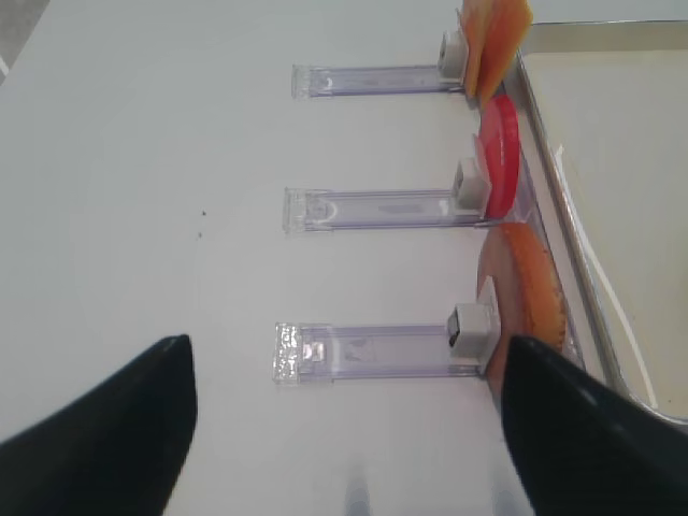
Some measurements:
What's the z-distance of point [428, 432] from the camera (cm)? 30.5 cm
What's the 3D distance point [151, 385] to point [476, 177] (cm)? 29.8 cm
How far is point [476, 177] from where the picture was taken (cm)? 36.1 cm
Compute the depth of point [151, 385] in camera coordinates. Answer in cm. 10.0 cm
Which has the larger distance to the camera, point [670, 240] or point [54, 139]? point [54, 139]
